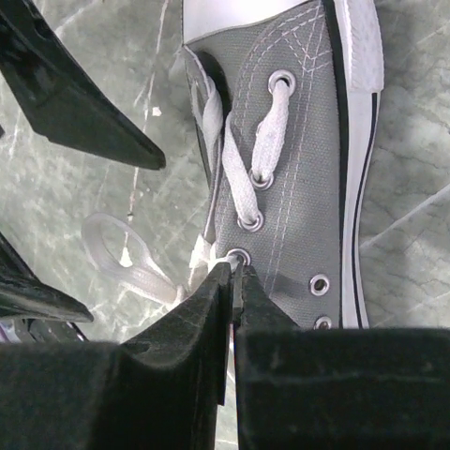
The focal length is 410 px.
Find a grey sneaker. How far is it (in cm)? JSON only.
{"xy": [286, 66], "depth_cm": 13.8}
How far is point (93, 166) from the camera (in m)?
0.31
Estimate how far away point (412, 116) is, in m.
0.16
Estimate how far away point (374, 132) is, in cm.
15.8
